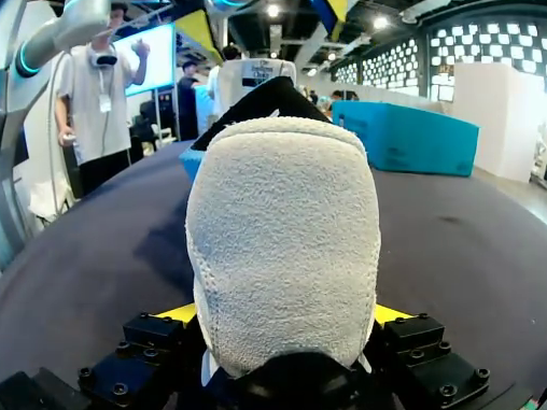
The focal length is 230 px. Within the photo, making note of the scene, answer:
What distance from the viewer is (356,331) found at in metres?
0.063

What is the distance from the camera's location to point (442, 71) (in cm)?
383.2

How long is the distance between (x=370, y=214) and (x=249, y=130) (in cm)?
5.0

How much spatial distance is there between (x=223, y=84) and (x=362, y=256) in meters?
0.180

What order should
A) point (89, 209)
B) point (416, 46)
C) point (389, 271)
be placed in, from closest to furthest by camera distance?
point (389, 271) → point (89, 209) → point (416, 46)

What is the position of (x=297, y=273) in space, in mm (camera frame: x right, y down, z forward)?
(7, 20, 64)

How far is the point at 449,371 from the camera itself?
3.8 cm

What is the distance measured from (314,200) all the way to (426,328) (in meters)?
0.066

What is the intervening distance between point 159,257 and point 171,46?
2.116m

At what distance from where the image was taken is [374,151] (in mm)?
432

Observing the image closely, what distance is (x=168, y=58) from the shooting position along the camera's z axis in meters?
1.545

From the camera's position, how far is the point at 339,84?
579.4 centimetres

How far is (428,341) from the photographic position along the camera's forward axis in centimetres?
5.9

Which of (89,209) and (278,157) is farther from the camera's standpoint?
(89,209)

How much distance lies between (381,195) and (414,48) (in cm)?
694.5

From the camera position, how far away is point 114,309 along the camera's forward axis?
0.434 feet

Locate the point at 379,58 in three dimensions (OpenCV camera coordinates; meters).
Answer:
(3.282, -4.775, 5.575)

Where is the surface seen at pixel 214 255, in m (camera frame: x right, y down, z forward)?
(-0.019, 0.016, 0.070)

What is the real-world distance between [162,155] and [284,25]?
7.241 metres

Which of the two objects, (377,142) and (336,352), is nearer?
(336,352)

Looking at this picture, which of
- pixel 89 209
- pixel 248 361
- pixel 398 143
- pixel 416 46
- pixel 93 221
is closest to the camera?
pixel 248 361

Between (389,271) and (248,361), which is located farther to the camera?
(389,271)

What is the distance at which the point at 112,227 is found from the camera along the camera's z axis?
0.252 m
